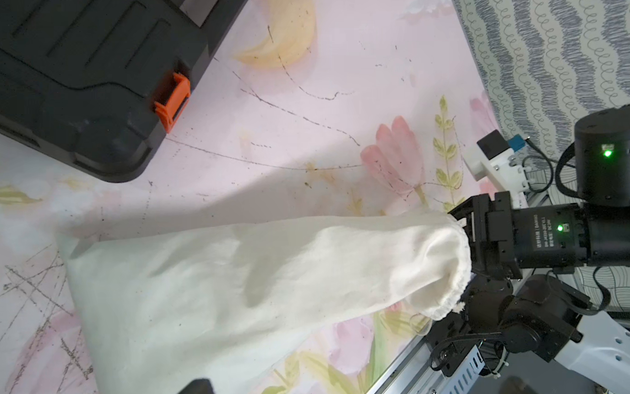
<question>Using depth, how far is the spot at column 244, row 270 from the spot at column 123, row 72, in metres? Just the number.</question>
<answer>0.154</answer>
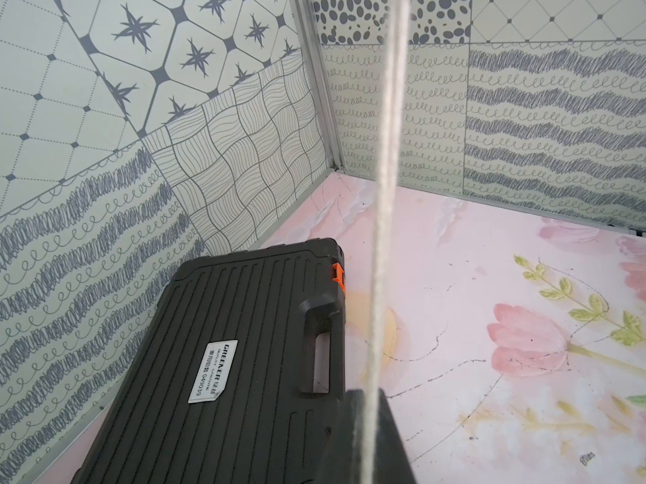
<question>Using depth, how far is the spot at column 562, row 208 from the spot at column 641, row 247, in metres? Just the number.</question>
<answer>0.156</answer>
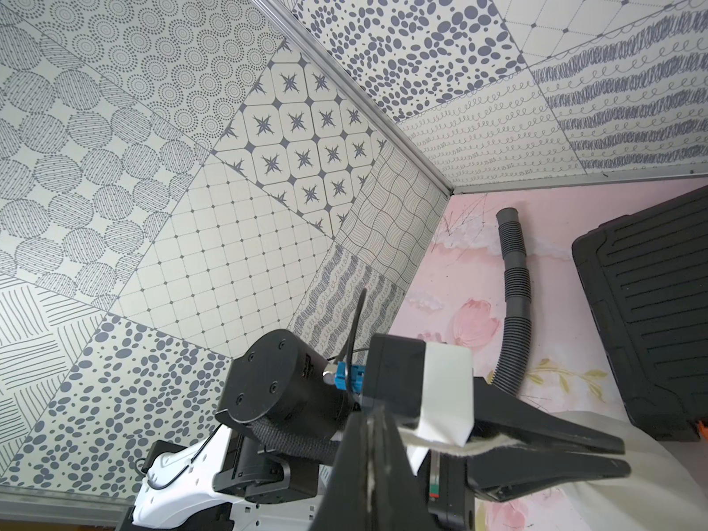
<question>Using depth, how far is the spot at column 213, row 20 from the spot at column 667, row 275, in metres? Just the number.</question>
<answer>0.886</answer>
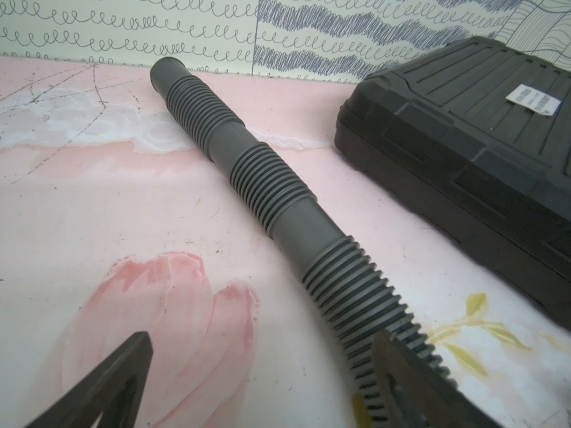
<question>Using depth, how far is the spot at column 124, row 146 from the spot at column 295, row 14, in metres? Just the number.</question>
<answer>0.297</answer>
